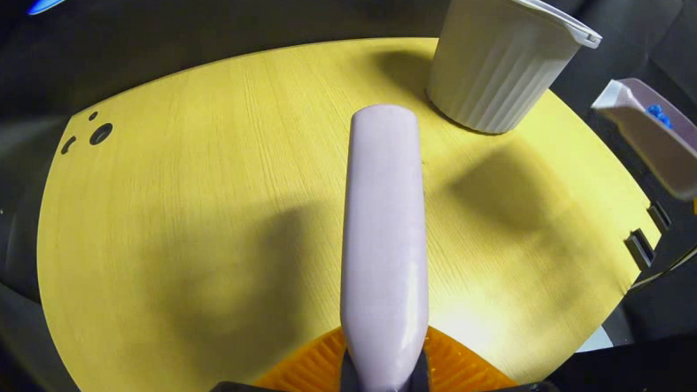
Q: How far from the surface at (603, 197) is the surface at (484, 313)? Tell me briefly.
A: The distance separating the surface at (484, 313) and the surface at (603, 197) is roughly 34.8 centimetres.
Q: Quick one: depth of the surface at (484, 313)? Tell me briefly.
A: From the viewpoint of this photo, the surface at (484, 313) is 24.4 centimetres away.
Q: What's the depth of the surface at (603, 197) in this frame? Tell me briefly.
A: Relative to the camera, the surface at (603, 197) sits at a depth of 34.5 centimetres.
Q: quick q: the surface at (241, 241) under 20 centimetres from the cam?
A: no
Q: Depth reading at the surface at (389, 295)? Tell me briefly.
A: The distance between the lens and the surface at (389, 295) is 9.8 centimetres.
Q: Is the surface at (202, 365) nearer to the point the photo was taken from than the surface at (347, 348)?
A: no
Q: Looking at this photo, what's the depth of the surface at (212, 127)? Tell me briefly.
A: The surface at (212, 127) lies at roughly 36.6 centimetres from the camera.
